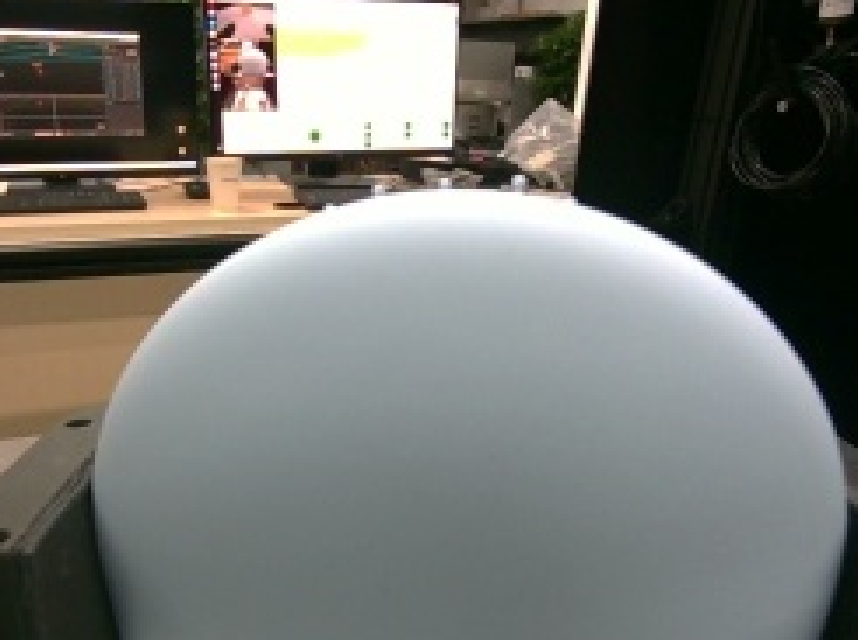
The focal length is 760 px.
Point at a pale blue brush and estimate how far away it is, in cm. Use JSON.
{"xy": [471, 498], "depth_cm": 6.6}
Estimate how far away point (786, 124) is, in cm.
109.2
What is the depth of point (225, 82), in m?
1.683
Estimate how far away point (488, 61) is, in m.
4.502
